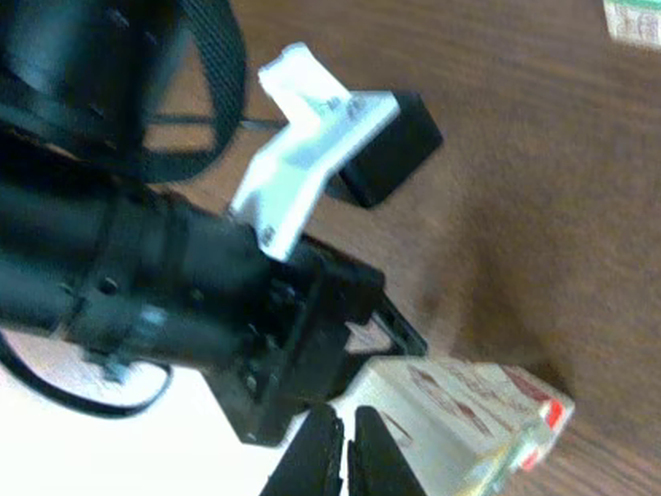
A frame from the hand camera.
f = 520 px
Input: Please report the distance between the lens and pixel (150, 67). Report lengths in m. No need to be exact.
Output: About 0.14 m.
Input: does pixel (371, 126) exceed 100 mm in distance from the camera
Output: Yes.
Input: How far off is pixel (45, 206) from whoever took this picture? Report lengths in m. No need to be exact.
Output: About 0.15 m.
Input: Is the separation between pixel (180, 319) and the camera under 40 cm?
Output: Yes.
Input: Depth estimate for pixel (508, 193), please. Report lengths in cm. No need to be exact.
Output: About 26 cm.
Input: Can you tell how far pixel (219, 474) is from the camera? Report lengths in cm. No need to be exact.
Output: About 33 cm.
